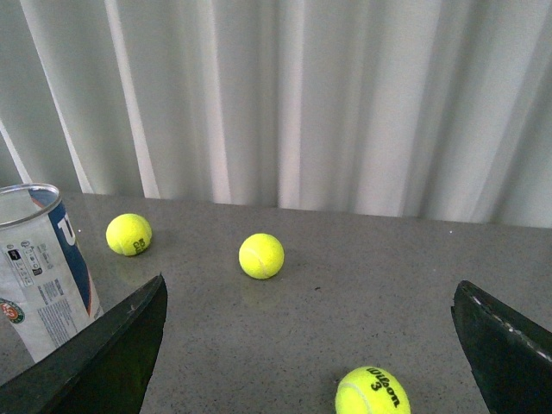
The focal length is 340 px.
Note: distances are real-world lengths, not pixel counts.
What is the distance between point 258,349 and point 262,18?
512 millimetres

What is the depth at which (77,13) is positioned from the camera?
1.906 feet

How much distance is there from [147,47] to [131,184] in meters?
0.31

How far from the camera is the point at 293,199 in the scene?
2.344 ft

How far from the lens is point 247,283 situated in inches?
20.60

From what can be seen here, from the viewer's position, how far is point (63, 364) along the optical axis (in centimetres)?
6.5

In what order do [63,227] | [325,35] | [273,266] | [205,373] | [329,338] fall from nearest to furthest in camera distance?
[63,227] → [205,373] → [329,338] → [273,266] → [325,35]

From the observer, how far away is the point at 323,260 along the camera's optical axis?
1.883 ft

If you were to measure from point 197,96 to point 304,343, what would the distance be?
47.5 centimetres

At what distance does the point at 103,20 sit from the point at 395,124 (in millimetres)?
532

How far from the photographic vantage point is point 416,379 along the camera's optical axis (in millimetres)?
385

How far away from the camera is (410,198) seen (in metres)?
0.71

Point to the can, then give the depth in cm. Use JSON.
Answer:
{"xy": [39, 268], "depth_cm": 29.6}

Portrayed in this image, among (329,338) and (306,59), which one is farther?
(306,59)

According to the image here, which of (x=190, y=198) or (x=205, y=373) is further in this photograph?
(x=190, y=198)

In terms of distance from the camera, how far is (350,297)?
497mm

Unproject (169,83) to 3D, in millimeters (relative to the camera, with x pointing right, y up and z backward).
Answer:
(-198, 237, -634)

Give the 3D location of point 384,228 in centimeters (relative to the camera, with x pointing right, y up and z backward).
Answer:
(20.9, -3.5, -66.5)
